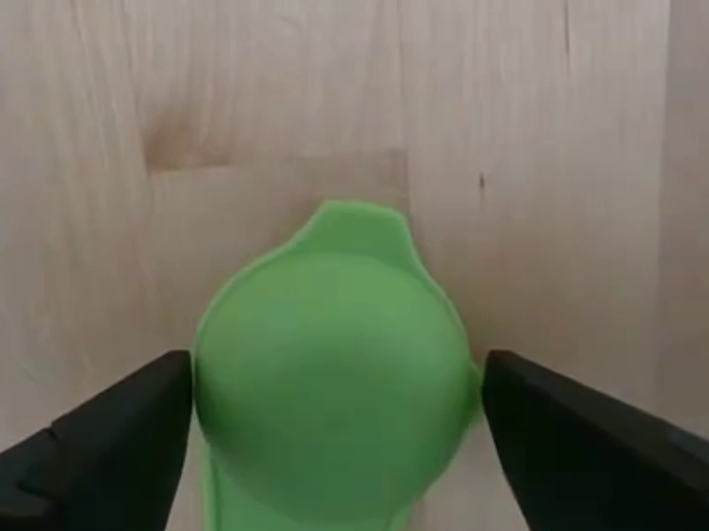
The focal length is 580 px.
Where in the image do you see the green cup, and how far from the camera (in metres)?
[332,386], 0.096 metres

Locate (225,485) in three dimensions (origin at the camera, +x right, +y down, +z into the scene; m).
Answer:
(-0.026, 0.043, 0.112)

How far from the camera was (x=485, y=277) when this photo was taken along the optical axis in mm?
112

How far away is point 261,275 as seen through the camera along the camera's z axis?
0.10 metres

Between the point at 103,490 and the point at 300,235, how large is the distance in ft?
0.18

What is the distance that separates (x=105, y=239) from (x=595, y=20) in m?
0.10

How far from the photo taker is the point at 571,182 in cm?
11.0

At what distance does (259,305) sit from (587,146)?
0.07 m

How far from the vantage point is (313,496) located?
0.10 m

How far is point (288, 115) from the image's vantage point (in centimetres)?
10.3

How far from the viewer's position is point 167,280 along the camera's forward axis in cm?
10.7

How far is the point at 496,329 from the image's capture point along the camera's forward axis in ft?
0.38

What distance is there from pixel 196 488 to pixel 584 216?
9.2 cm

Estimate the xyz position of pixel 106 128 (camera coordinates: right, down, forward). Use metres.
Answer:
(-0.044, -0.024, 0.100)

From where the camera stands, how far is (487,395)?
0.369 feet
